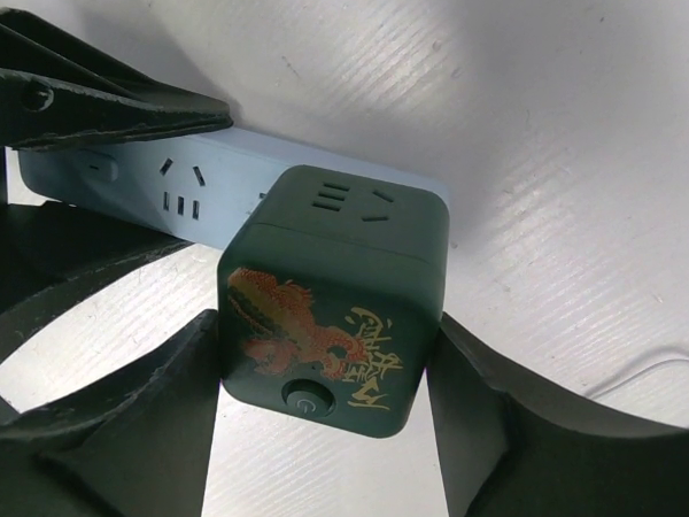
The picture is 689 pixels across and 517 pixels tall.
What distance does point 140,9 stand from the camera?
0.621 ft

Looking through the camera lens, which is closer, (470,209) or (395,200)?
(395,200)

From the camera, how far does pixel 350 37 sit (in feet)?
0.590

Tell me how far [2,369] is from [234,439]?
0.147 m

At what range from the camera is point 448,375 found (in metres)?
0.109

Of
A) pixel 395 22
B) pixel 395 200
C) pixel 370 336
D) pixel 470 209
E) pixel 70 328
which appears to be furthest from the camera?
pixel 70 328

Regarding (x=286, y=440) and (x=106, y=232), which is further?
(x=286, y=440)

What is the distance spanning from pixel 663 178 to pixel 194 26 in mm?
185

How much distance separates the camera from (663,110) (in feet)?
0.561

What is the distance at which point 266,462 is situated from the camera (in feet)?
0.886

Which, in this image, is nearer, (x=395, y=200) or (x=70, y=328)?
(x=395, y=200)

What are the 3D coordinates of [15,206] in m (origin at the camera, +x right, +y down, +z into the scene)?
(-0.131, -0.021, 0.188)

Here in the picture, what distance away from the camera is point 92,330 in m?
0.257

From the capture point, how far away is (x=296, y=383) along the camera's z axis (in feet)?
0.420

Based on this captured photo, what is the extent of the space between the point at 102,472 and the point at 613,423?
6.7 centimetres

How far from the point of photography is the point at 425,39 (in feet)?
0.576

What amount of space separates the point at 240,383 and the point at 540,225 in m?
0.130

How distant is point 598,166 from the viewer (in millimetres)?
181

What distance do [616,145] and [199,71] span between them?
0.529 feet

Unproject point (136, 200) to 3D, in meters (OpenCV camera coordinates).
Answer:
(-0.082, -0.023, 0.188)

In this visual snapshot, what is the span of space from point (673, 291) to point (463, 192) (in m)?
0.091

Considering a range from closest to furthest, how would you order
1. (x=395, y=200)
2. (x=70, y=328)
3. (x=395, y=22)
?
1. (x=395, y=200)
2. (x=395, y=22)
3. (x=70, y=328)

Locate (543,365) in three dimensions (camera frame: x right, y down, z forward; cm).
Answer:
(8.7, 4.7, 21.6)
